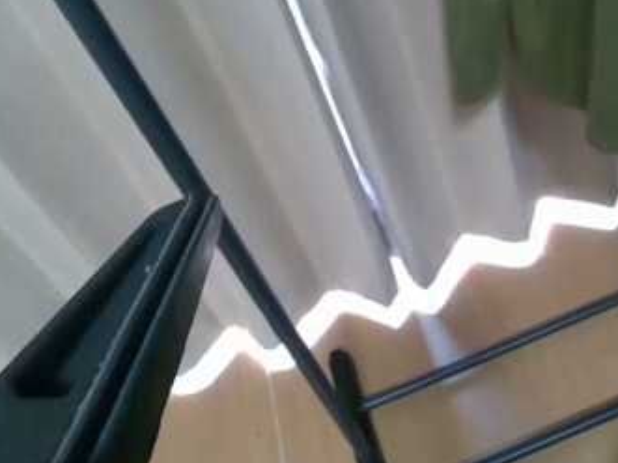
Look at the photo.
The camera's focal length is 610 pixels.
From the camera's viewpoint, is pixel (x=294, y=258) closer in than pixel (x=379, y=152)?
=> nope
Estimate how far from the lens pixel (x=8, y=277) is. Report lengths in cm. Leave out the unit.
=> 93.7
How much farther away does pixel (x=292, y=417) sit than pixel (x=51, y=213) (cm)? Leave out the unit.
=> 18.2
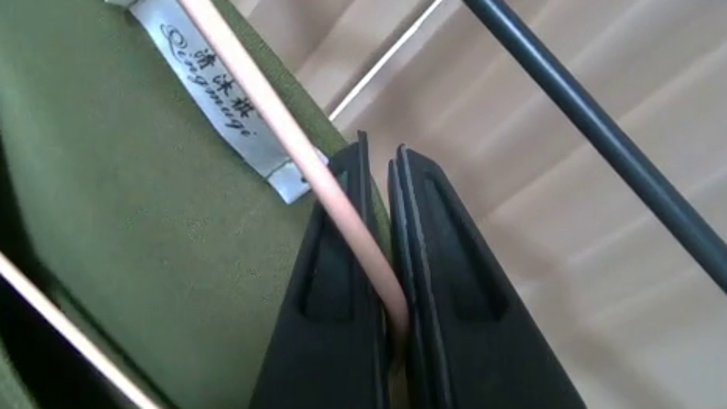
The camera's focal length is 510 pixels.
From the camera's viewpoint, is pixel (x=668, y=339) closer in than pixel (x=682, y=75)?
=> nope
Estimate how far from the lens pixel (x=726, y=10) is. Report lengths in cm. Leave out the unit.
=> 48.8
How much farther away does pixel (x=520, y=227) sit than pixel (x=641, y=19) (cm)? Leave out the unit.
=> 16.3
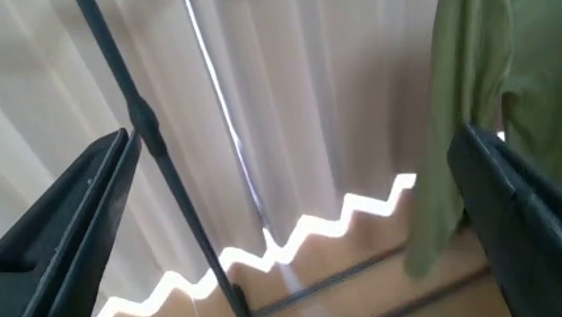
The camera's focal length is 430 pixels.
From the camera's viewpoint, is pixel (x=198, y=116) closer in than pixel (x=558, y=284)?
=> nope
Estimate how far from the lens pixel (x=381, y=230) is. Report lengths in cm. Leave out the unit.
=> 134.1
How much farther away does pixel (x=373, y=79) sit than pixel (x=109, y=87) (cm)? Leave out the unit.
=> 25.7
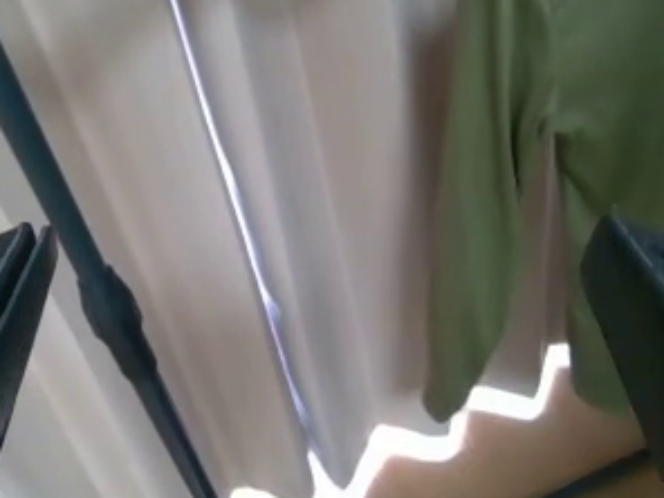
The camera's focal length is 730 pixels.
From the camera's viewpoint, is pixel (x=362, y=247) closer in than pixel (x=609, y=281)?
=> nope
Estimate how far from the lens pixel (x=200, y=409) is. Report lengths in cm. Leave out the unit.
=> 101.8
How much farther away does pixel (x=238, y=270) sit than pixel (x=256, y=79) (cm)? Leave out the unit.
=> 15.1
